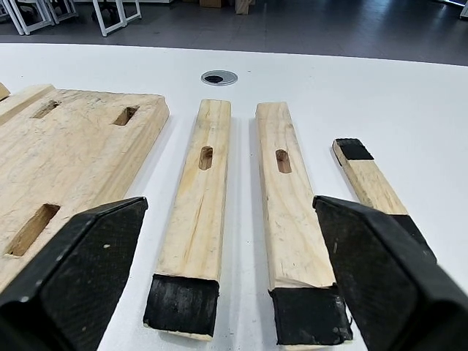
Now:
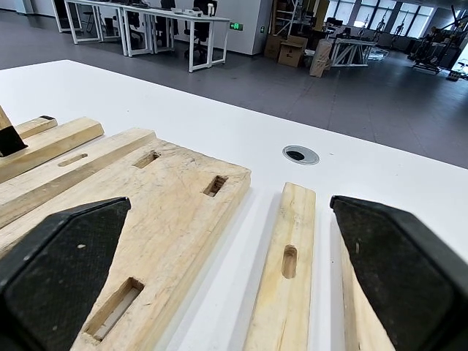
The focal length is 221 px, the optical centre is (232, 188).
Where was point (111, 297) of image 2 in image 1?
[28, 223]
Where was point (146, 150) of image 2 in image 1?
[44, 101]
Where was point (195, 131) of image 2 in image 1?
[103, 79]
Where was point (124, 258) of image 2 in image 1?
[36, 191]
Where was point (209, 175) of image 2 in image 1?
[118, 108]
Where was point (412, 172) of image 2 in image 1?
[323, 71]
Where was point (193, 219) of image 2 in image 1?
[104, 146]
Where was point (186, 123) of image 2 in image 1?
[91, 73]
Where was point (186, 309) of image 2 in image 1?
hidden
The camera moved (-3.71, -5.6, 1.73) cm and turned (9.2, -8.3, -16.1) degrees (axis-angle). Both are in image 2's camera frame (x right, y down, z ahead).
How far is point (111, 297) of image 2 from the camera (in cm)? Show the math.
Same point in image 1: (28, 223)
Lens distortion: small
Corrected for the turn = (28, 223) rotated by (-9.2, 8.3, 16.1) degrees = (72, 205)
Parallax in y = 205 − 297 = -92 px
Pixels from centre = 205 − 188 = 17 px
Depth = (focal length × move down − pixels from centre × move ahead) ÷ parallax = (221 × (-5.6) − 17 × 1.73) ÷ (-92) = (-1237.6 − 29.41) ÷ (-92) = -1267.01 ÷ (-92) = 13.8 cm
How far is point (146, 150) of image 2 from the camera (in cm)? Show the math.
Same point in image 1: (44, 101)
Lens distortion: small
Corrected for the turn = (44, 101) rotated by (-9.2, 8.3, 16.1) degrees = (123, 109)
Parallax in y = 109 − 150 = -41 px
Pixels from centre = 109 − 188 = -79 px
Depth = (focal length × move down − pixels from centre × move ahead) ÷ parallax = (221 × (-5.6) − (-79) × 1.73) ÷ (-41) = (-1237.6 − (-136.67)) ÷ (-41) = -1100.93 ÷ (-41) = 26.9 cm
